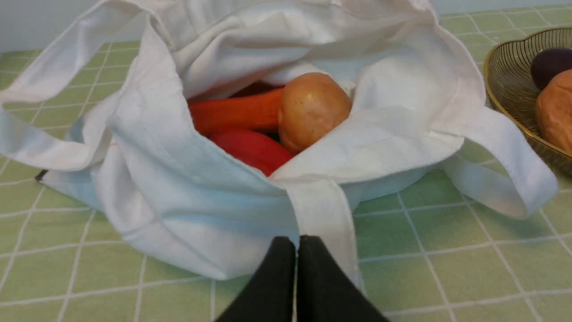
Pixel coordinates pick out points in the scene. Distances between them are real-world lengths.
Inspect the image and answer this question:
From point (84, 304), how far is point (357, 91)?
0.194 metres

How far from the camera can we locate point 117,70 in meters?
0.398

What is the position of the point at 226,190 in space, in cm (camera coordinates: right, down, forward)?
(-2.6, 1.0, 16.9)

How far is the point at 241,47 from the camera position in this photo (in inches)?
9.17

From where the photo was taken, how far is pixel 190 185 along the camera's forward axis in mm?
174

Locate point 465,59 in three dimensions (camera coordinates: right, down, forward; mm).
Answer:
(90, -54, 206)

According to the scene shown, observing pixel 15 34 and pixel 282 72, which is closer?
pixel 282 72

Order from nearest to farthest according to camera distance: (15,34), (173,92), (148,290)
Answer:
(173,92), (148,290), (15,34)

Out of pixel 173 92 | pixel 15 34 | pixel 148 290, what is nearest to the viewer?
pixel 173 92

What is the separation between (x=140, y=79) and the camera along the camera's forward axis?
6.78 inches

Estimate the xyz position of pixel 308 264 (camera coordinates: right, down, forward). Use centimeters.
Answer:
(0.5, 2.4, 9.6)

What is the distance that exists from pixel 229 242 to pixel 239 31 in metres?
0.117

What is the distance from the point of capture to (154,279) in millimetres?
228

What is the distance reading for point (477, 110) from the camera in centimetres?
19.7

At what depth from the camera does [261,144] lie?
0.760 ft

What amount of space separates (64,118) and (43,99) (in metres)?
0.140

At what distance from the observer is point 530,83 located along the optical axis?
343 millimetres

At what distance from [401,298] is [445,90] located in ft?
0.376

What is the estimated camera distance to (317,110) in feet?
0.756

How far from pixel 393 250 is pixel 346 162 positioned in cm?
8.4

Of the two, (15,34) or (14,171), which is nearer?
(14,171)

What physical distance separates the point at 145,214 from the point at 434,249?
164 mm

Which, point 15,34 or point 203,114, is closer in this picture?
point 203,114
